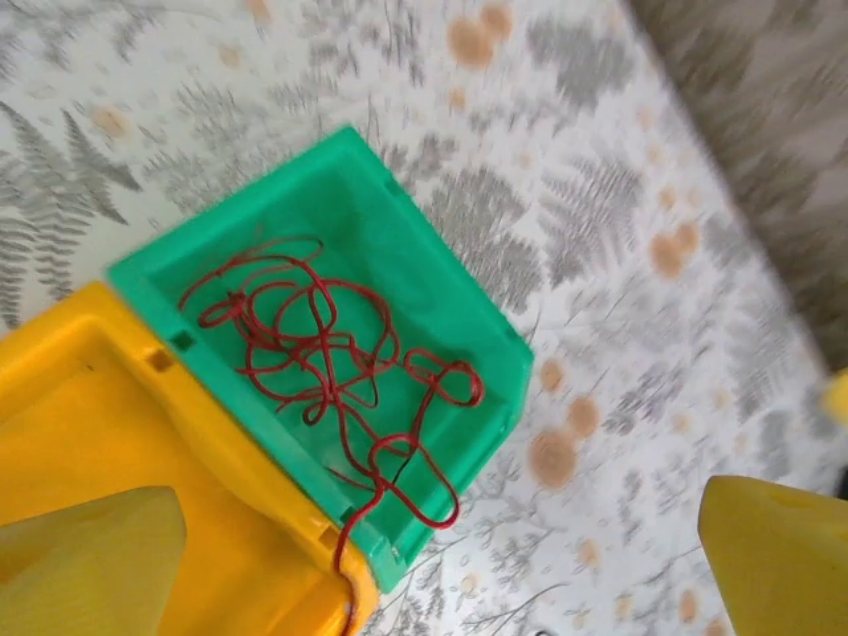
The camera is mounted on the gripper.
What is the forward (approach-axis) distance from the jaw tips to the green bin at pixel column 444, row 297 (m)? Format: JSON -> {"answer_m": 0.159}
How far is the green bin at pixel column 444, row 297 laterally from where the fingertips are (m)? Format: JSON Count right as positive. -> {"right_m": 0.005}
